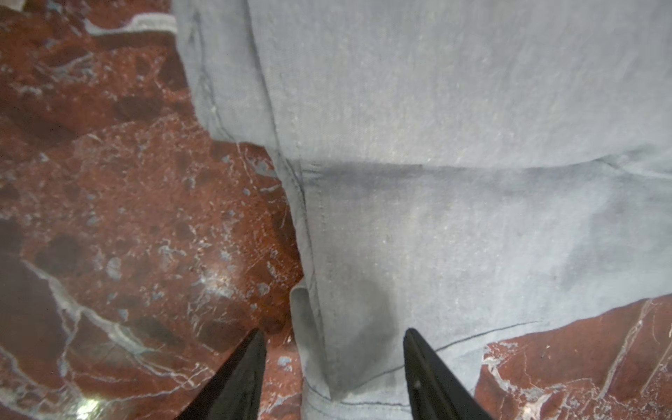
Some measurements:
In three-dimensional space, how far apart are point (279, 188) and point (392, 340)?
around 8.0 centimeters
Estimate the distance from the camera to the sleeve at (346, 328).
around 9.9 centimeters
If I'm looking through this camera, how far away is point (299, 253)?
around 11.0 centimeters
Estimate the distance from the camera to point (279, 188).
around 10.4 centimeters
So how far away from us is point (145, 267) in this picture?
around 9.9 centimeters
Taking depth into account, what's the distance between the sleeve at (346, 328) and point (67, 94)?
around 13.4 centimeters
